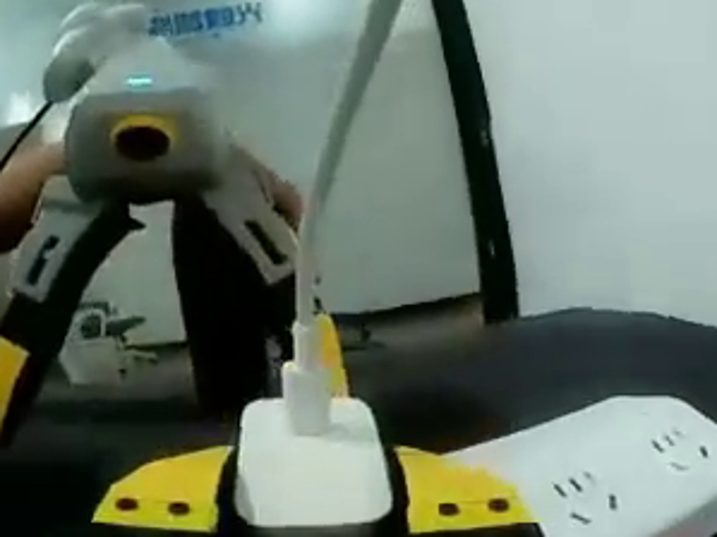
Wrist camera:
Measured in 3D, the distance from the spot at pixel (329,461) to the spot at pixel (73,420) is 384 millimeters.
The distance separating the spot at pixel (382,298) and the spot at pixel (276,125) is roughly 333 millimeters.
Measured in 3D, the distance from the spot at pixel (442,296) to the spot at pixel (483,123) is 297 millimeters.
